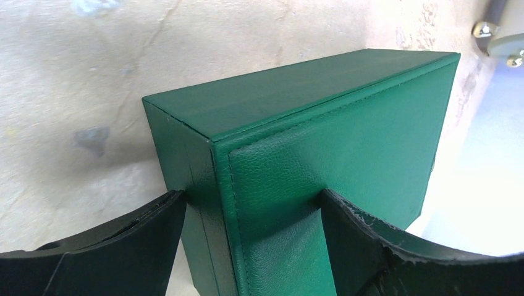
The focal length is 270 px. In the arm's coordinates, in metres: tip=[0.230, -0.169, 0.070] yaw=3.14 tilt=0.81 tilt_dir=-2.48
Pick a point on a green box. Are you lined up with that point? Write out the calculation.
Green box: at (272, 135)
Where the gripper would land if it went straight down: (252, 195)
Offset right in the picture ≈ -0.009 m, after correcting for the viewing angle (in raw pixels, the point is right of the landing spot)
Offset up in the picture ≈ 0.044 m
Picture right, in the arm's axes = (cos(yaw), sin(yaw)) = (cos(3.14), sin(3.14)) = (-1.000, 0.002)
Picture up, in the arm's axes = (-sin(yaw), cos(yaw)) = (-0.002, -1.000)
Move = offset right × picture right + offset up × picture up = -0.009 × (-1.000, 0.002) + 0.044 × (-0.002, -1.000) = (0.009, -0.044) m
Target = tip + move = (0.230, -0.169) + (0.009, -0.044) = (0.239, -0.213) m
Length of the move = √(0.009² + (-0.044)²) = 0.045 m
Lined up (within 0.02 m)? 0.045 ≥ 0.02, so no
